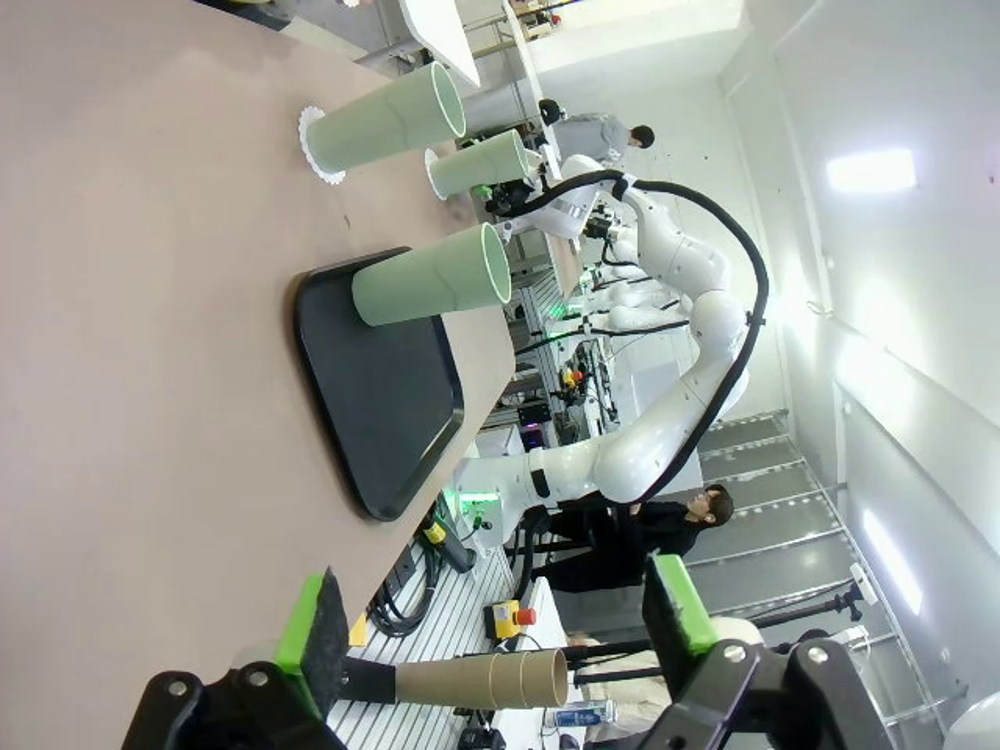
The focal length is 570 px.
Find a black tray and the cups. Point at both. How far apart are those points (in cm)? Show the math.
Black tray: pixel (385, 391), depth ≈ 63.1 cm
Cups: pixel (432, 278), depth ≈ 56.1 cm
Offset across the image ≈ 12.9 cm
Depth offset = 63.1 − 56.1 = 7.0 cm
Total distance = √(offset across the image² + depth offset²) = √(12.9² + 7.0²) = 14.7 cm
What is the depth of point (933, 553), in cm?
251.8
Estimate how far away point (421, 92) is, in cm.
50.5
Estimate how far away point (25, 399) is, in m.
0.229
